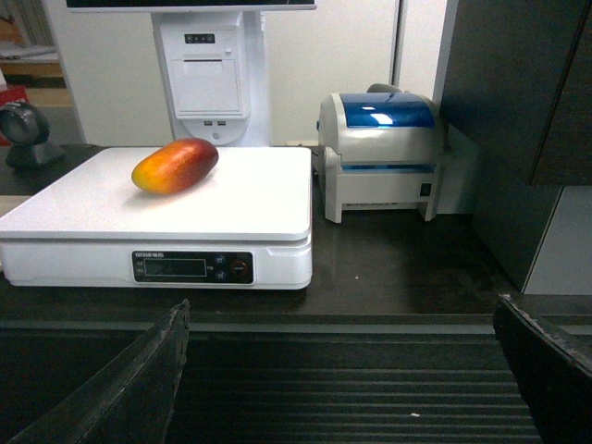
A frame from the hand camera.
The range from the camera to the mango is 44cm.
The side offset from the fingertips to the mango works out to 17cm left.
